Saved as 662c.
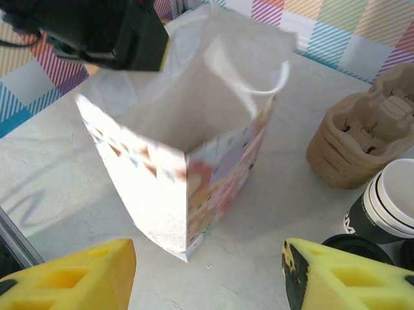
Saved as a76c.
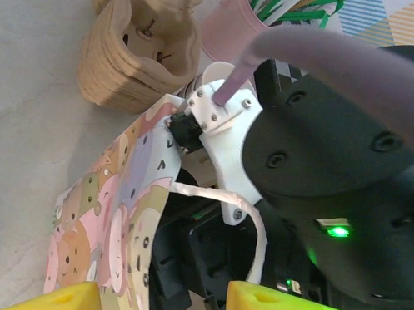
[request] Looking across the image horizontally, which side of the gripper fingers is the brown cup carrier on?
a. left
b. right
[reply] a
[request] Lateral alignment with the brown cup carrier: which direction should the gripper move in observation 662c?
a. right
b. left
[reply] a
